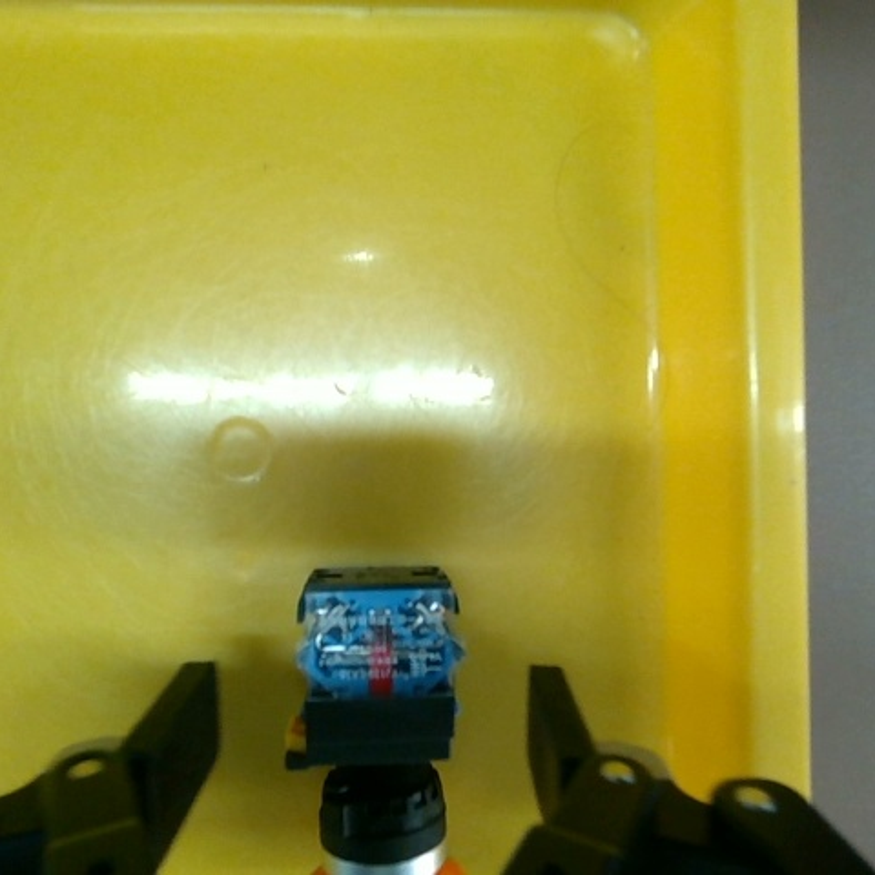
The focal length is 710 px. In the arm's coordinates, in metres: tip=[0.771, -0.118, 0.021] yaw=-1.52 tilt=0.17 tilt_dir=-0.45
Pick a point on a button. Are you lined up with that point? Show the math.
Button: pixel (380, 666)
Going straight down, the gripper lands at: (377, 697)
Offset right in the image ≈ 0.001 m
Offset up in the image ≈ 0.010 m
Image right, in the arm's axes = (cos(yaw), sin(yaw)) = (cos(-1.52), sin(-1.52)) = (0.051, -0.999)
Image up, in the arm's axes = (-sin(yaw), cos(yaw)) = (0.999, 0.051)
Move = offset right × image right + offset up × image up = 0.001 × (0.051, -0.999) + 0.010 × (0.999, 0.051) = (0.010, 0.000) m
Goal = tip + move = (0.771, -0.118) + (0.010, 0.000) = (0.781, -0.118) m
Distance to move = √(0.010² + 0.000²) = 0.010 m
Lined up (within 0.02 m)? 0.010 < 0.02, so yes
